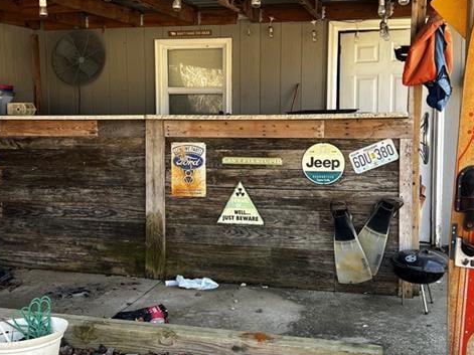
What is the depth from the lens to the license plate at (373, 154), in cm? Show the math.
Edges: (351, 165), (396, 147)
Real span across the view ≈ 34.7 cm
Apparent span = √((396 - 351)² + (165 - 147)²) = 48 px
Focal length ≈ 540 px
Distance = focal length × real span / apparent span = 540 × 34.7 / 48 = 390.4 cm
